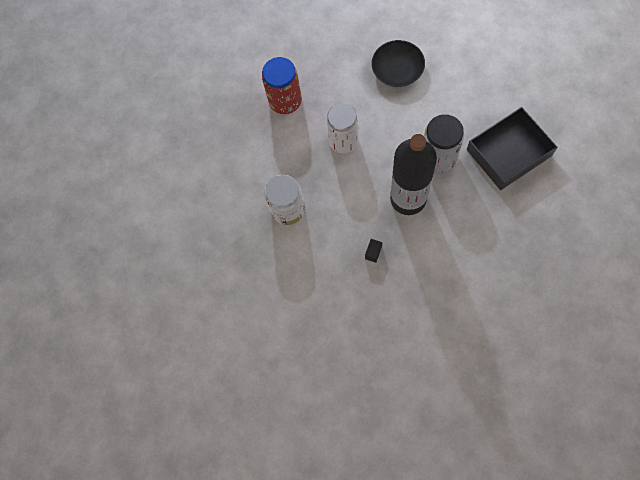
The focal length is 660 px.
Camera distance of the bottle near x=412, y=175 (metres)? Tell me briefly.
I'd say 1.35 m.

Given 2 m, is the jar near x=281, y=85 nearer the camera than that? Yes or no?
Yes

Is the camera more than 2 m away from the tray near x=511, y=148? Yes or no?
No

What's the camera depth reading for the point at x=511, y=145 (metres)? Tell me briefly.
About 1.60 m.

What's the camera depth reading for the point at x=158, y=310 (metres)? Tell me briefly.
I'd say 1.54 m.

Depth to the point at x=410, y=34, please. Report lengths in metres. Tell me briefly.
Maybe 1.72 m.

